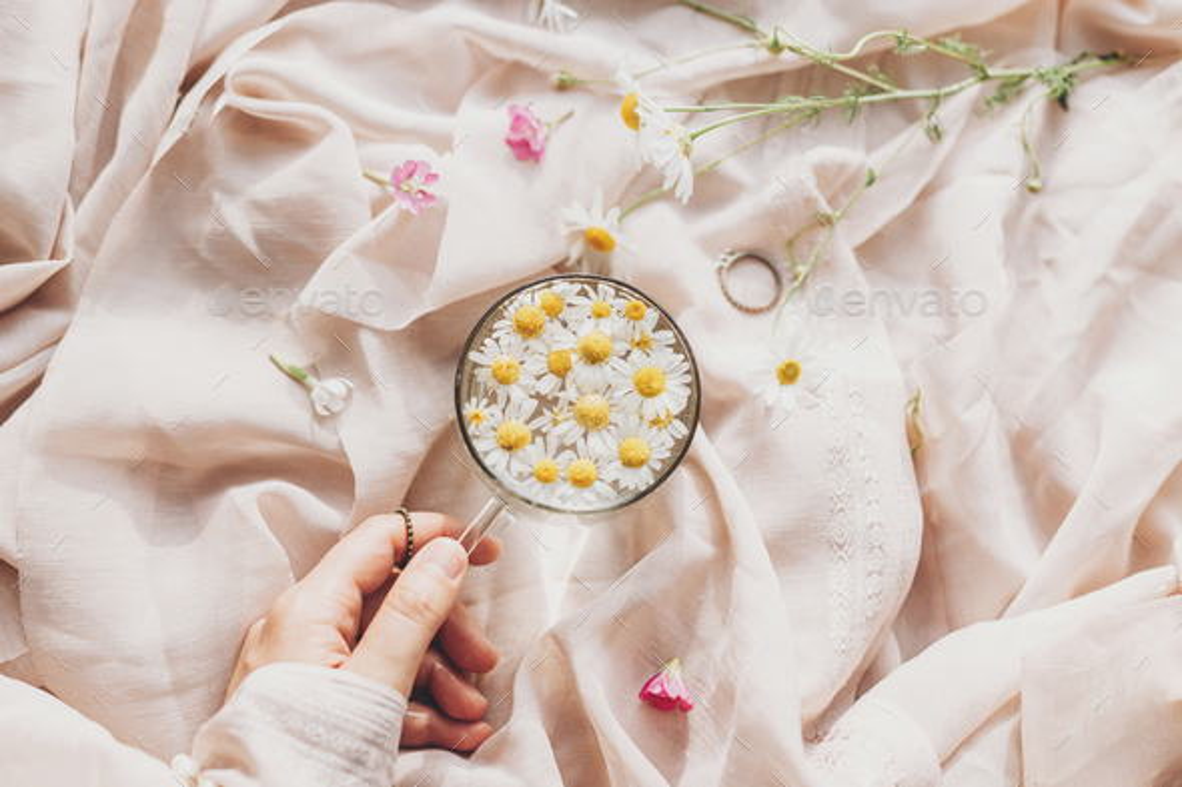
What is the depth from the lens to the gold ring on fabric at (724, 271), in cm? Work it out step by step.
Edge pixels: (718, 280), (782, 280)
Physical span across the line of sight ≈ 2.3 cm
Apparent span = 782 − 718 = 64 px
Focal length ≈ 1510 px
Distance from the camera = focal length × physical span ÷ apparent span = 1510 × 2.3 ÷ 64 = 54.3 cm
